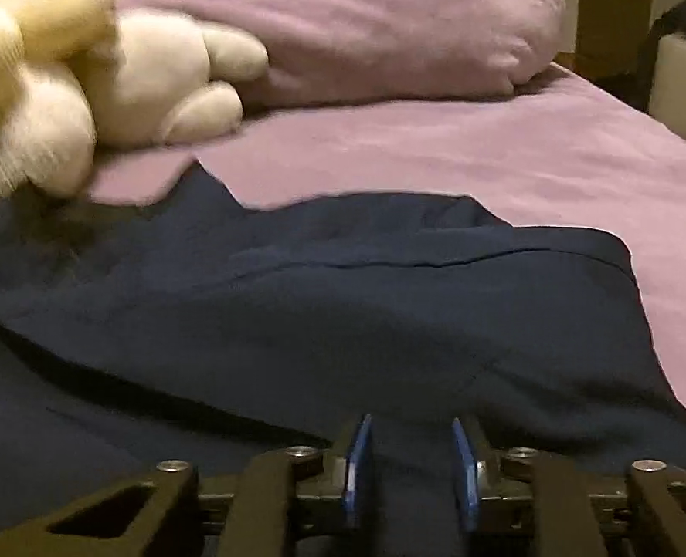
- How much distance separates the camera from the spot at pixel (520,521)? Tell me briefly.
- 8.7 cm or so.
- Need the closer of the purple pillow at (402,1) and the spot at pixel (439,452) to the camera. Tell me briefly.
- That would be the spot at pixel (439,452).
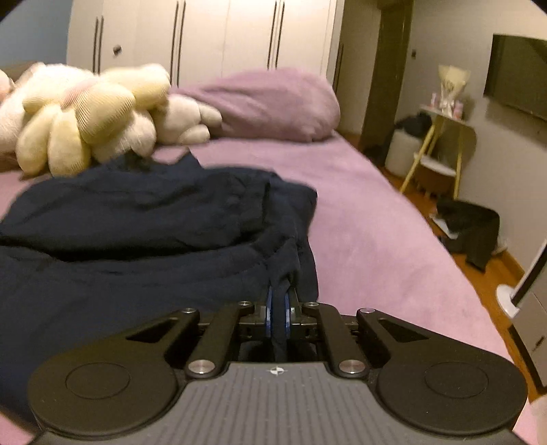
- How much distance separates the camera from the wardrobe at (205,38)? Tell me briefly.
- 152.6 cm or so.
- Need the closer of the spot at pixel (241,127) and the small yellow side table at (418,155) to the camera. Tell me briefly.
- That would be the spot at pixel (241,127).
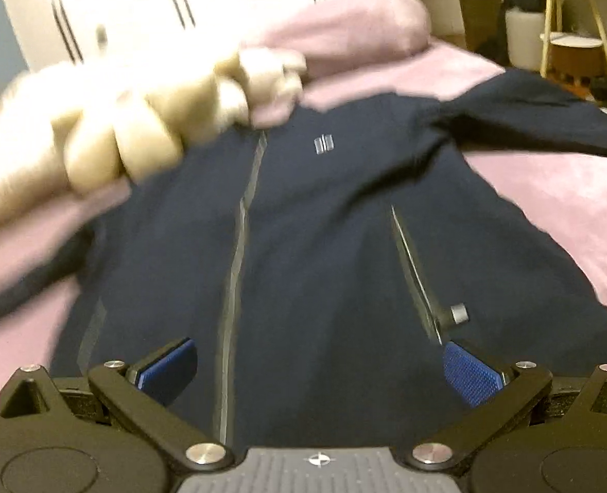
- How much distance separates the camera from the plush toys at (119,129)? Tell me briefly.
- 76.2 cm or so.
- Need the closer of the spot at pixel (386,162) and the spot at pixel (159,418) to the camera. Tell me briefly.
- That would be the spot at pixel (159,418).
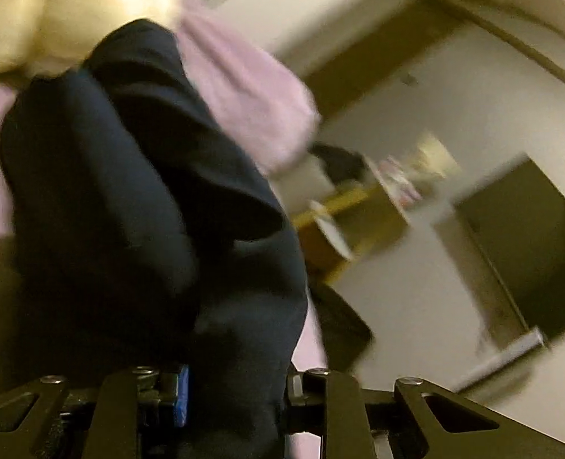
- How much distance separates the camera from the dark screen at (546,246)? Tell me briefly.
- 172.6 cm or so.
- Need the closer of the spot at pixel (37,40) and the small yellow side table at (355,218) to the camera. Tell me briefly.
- That would be the spot at pixel (37,40).
